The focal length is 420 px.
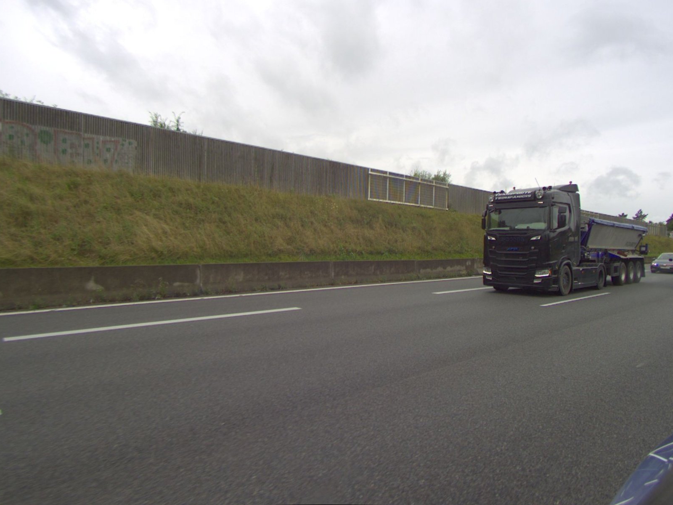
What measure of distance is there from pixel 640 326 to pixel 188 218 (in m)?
16.1

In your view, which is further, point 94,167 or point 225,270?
point 94,167

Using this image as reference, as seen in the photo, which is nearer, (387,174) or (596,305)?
(596,305)

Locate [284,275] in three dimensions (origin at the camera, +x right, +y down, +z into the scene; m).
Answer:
(-2.00, 0.84, 15.91)

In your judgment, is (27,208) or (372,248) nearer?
(27,208)

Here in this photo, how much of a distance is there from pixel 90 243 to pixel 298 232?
32.6 feet

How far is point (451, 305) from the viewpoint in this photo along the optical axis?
11323 mm

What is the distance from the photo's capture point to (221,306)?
34.5 feet

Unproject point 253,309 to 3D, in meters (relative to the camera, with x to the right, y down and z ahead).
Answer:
(-2.04, 1.35, 10.26)

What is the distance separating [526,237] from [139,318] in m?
12.3

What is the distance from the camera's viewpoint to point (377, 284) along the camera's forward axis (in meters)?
17.5

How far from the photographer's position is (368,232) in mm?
24844

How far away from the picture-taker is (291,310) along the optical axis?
10064 mm

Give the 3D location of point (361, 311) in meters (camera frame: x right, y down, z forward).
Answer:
(0.59, 1.37, 10.13)

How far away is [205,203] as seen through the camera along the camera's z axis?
63.9 feet

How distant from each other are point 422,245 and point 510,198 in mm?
12446

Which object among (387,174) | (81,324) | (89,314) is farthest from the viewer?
(387,174)

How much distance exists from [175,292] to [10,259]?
4.97 m

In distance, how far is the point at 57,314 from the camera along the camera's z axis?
30.9 feet

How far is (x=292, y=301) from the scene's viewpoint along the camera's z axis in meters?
11.9

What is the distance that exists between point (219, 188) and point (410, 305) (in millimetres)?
14073

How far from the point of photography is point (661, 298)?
13.5 meters

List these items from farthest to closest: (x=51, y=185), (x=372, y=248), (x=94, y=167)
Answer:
(x=372, y=248), (x=94, y=167), (x=51, y=185)
